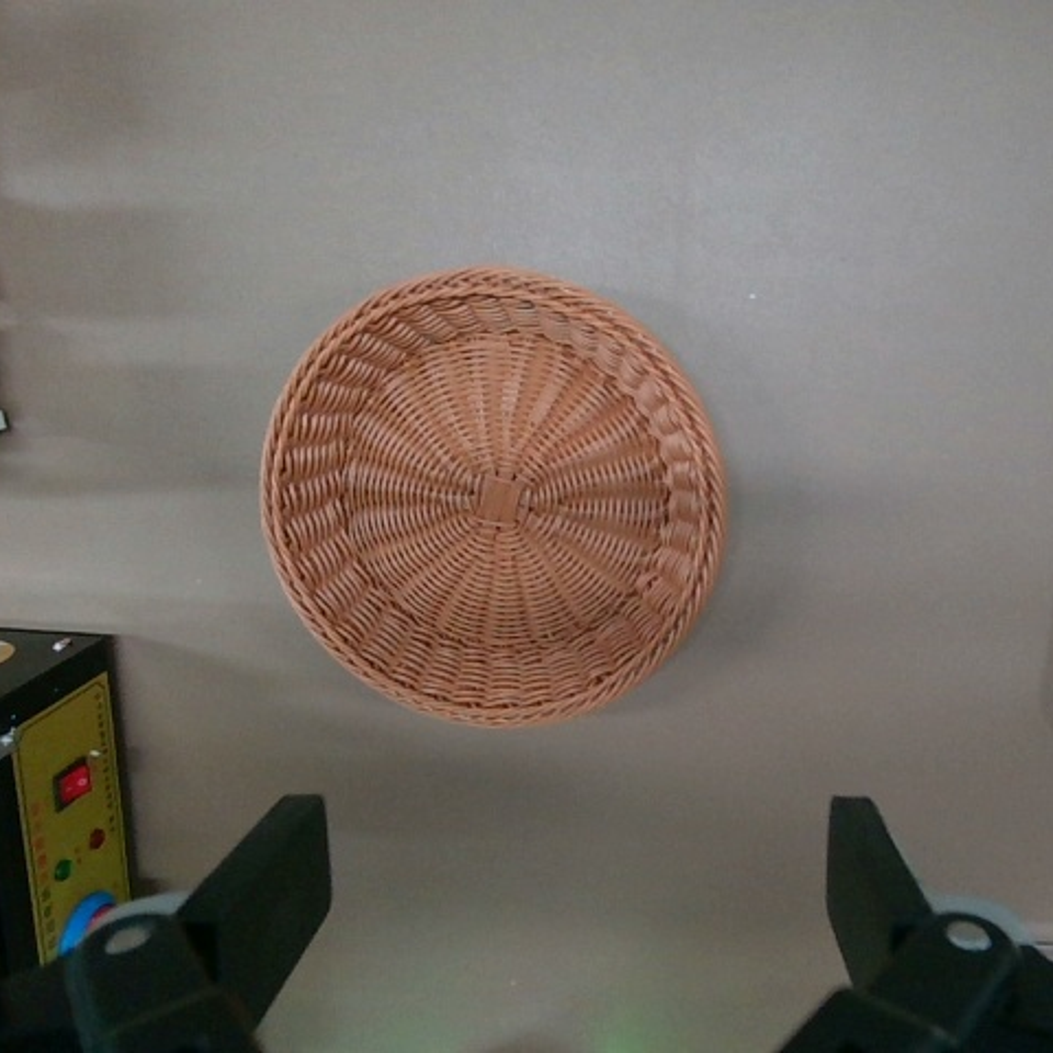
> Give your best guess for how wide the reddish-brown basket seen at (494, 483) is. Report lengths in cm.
28.9cm
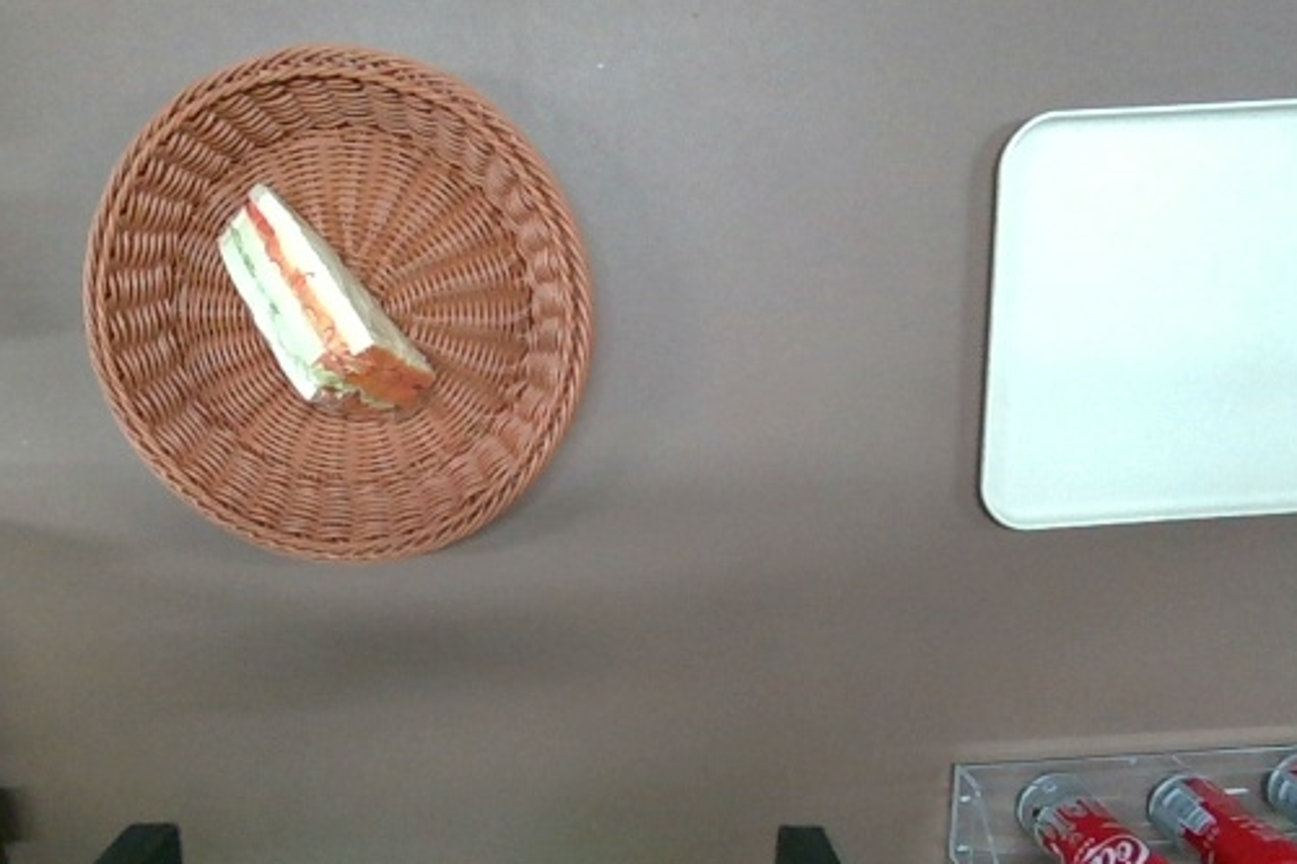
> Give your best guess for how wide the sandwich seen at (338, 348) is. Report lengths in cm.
5.8cm
